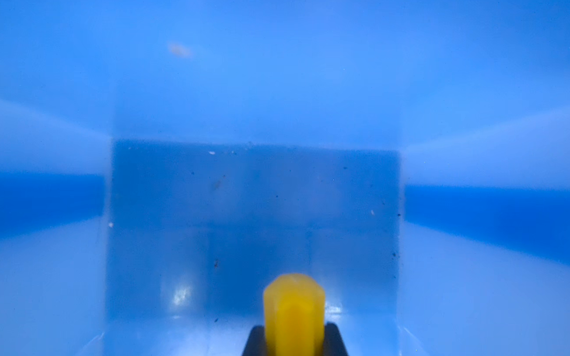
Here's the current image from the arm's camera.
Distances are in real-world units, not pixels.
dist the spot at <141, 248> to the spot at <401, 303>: 0.12 m.
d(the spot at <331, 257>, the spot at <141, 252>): 0.08 m.
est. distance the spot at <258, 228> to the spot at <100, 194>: 0.07 m.
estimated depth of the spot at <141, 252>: 0.13 m.
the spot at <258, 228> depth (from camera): 0.13 m.
